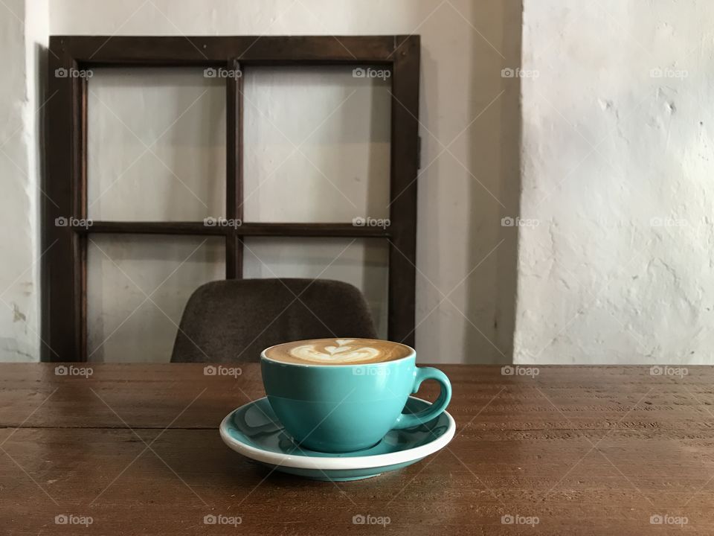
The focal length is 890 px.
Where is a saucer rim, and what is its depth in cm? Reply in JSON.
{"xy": [337, 461], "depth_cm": 61.1}
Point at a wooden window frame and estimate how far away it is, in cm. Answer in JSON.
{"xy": [213, 56], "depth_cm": 172.1}
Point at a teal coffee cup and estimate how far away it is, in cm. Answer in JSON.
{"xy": [346, 391], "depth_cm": 63.0}
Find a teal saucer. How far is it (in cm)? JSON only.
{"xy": [327, 466], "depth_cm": 60.8}
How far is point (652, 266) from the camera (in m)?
1.611
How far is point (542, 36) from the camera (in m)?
1.595
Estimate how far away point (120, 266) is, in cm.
182.2
